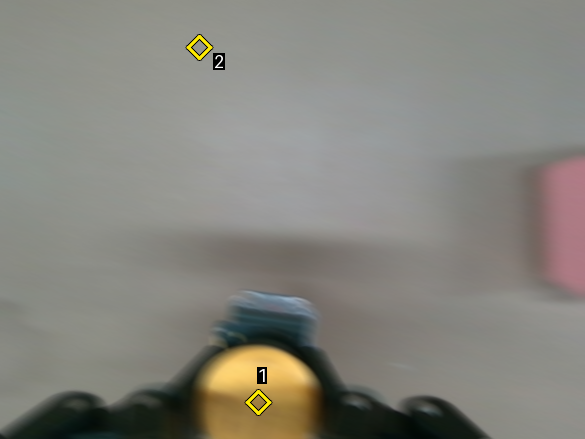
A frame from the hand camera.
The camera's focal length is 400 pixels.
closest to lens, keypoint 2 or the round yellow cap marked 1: round yellow cap marked 1
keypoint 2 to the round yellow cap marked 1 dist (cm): 27.6
